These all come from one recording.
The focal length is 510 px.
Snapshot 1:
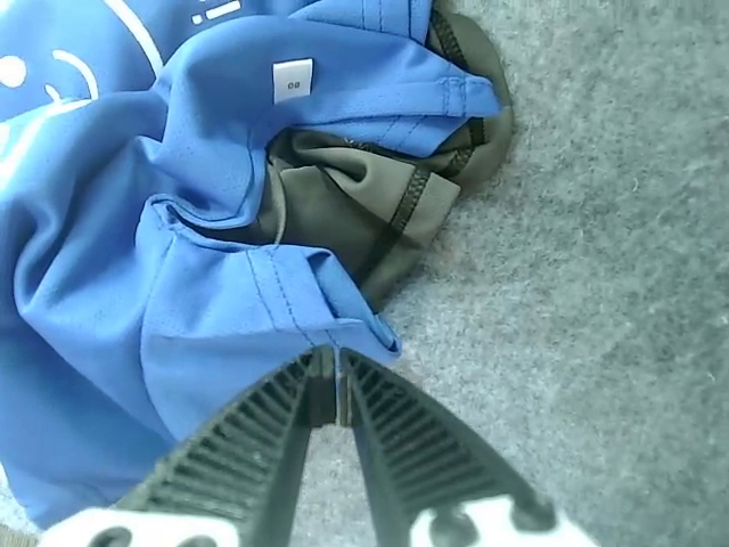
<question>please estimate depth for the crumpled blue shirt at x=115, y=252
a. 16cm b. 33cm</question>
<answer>a. 16cm</answer>
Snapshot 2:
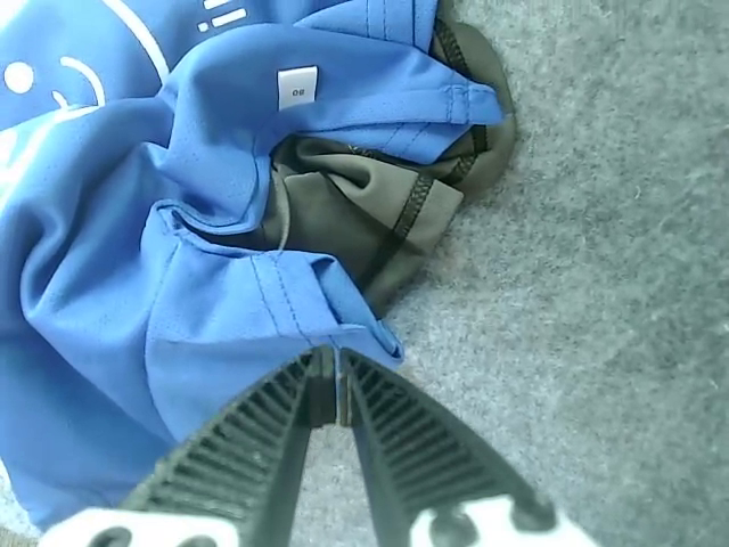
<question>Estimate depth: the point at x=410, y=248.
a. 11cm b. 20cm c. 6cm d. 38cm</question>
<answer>b. 20cm</answer>
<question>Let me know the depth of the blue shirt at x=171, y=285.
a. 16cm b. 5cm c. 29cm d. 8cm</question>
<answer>a. 16cm</answer>
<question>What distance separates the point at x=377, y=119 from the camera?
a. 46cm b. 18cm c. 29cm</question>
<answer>b. 18cm</answer>
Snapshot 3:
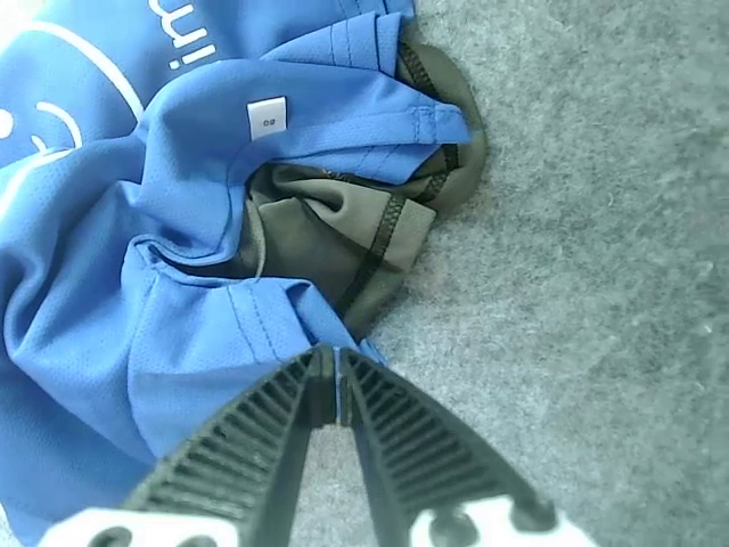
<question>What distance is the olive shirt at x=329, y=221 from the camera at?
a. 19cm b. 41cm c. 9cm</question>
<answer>a. 19cm</answer>
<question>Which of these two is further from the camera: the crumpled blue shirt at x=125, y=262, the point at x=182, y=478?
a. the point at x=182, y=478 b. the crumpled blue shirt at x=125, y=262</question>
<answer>b. the crumpled blue shirt at x=125, y=262</answer>
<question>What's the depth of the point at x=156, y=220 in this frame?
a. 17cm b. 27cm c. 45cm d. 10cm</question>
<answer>a. 17cm</answer>
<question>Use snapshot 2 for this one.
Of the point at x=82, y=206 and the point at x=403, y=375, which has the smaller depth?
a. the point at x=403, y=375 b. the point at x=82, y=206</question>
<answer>b. the point at x=82, y=206</answer>
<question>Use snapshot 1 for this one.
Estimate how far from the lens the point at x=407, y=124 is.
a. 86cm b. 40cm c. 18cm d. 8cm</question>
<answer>c. 18cm</answer>
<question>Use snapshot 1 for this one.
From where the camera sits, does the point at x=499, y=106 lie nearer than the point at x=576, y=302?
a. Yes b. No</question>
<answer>a. Yes</answer>
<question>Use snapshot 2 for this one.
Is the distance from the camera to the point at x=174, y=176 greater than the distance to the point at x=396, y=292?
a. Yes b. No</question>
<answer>b. No</answer>
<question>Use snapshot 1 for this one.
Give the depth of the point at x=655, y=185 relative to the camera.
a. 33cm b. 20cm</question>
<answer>b. 20cm</answer>
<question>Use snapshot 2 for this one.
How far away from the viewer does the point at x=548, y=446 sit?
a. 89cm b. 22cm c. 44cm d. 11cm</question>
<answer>b. 22cm</answer>
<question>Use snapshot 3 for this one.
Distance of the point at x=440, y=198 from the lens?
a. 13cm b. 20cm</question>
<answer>b. 20cm</answer>
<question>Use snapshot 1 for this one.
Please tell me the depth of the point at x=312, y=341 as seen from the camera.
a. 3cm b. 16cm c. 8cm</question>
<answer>b. 16cm</answer>
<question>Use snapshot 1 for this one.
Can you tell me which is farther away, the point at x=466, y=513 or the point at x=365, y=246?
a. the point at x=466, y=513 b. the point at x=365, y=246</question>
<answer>b. the point at x=365, y=246</answer>
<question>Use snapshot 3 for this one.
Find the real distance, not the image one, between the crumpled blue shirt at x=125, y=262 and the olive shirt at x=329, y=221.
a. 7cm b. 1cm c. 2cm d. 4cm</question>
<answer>a. 7cm</answer>
